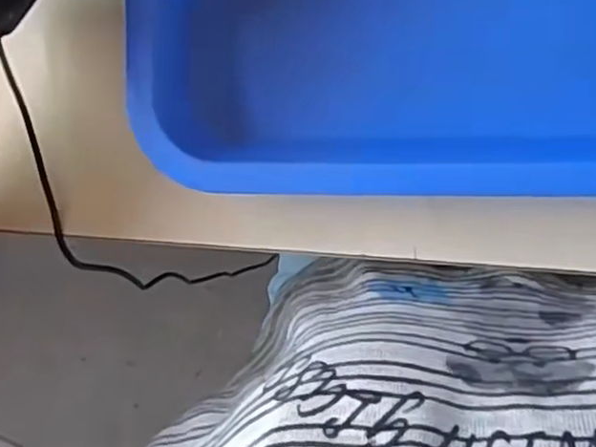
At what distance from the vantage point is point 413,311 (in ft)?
1.006

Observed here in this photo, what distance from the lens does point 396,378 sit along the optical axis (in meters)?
0.254

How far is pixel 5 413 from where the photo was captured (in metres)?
1.145

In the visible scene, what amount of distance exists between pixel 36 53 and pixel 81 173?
2.72 inches

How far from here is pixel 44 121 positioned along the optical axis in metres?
0.351

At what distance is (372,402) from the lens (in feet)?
0.813

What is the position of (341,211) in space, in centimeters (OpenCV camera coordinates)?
(2.2, -0.9, 36.3)

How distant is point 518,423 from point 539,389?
18mm

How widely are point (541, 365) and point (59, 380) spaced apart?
1102 mm

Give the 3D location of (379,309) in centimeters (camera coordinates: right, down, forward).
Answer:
(3.5, 3.5, 31.0)

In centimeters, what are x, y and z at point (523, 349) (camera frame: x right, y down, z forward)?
(8.4, 4.4, 27.0)

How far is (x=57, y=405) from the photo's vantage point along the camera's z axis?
1.222m

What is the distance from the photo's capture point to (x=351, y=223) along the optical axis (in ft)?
1.179

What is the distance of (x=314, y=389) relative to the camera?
0.260 metres

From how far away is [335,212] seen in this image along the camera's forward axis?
14.32 inches
